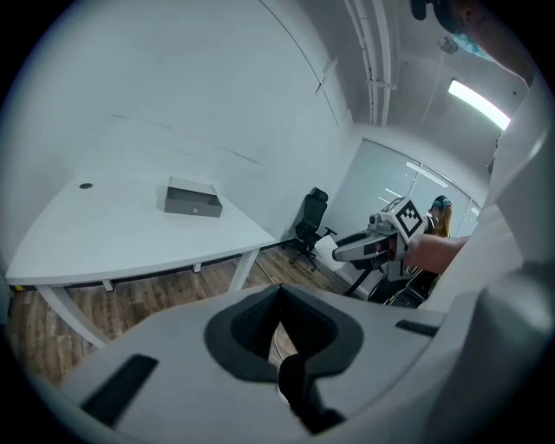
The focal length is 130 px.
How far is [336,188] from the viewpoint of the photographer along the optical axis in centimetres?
215.8

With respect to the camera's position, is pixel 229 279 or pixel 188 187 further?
pixel 229 279

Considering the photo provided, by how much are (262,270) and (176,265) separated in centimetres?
125.4

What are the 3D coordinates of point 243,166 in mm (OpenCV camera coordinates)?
(-271, -409, 925)

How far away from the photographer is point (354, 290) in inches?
73.78

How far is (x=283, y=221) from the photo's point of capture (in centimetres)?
177.4

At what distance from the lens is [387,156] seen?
5.388 ft

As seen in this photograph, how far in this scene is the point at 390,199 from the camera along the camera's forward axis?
1644 millimetres

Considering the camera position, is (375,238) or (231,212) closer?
(375,238)

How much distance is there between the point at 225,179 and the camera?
870 mm

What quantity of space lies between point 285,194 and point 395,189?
68.27 inches

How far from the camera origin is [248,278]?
48.86 inches

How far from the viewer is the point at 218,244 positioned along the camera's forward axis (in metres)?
0.398

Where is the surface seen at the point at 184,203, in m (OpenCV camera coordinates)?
(-0.360, -0.068, 0.431)

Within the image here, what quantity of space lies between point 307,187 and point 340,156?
104.0cm

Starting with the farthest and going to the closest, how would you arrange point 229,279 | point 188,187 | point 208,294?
point 229,279, point 208,294, point 188,187

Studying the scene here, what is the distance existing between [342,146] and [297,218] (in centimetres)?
155.9

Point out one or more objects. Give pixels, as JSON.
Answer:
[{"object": "box", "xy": [192, 200]}]
